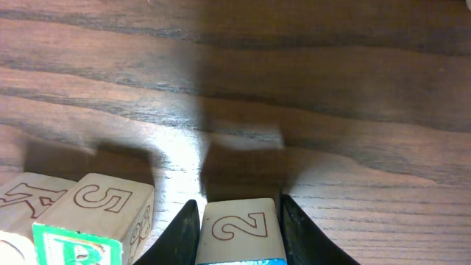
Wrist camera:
What's the distance between the gripper's fingertips and the cube located at 92,230 (meters)? No need to be exact. Number only. Answer: 0.05
